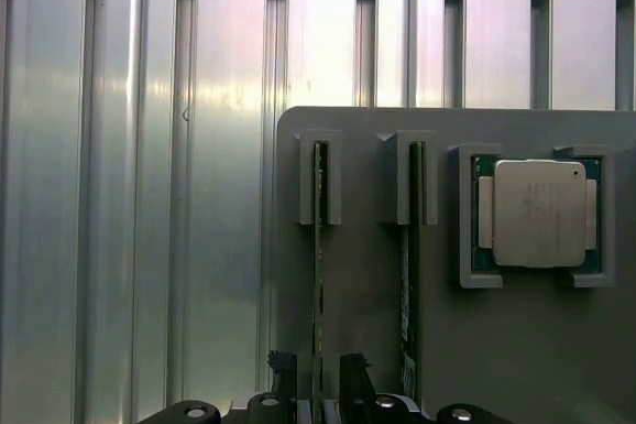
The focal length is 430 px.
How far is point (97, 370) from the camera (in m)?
0.186
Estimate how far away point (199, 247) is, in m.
0.188
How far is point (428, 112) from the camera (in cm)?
18.6
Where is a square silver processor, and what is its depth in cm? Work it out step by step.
Location: (538, 194)
Edge pixels: (540, 160), (540, 267)
Size in pixels = 267 − 160 = 107 px
Physical size ≈ 4.3 cm
Distance = focal length × physical size ÷ size in pixels = 430 × 4.3 ÷ 107 = 17.3 cm
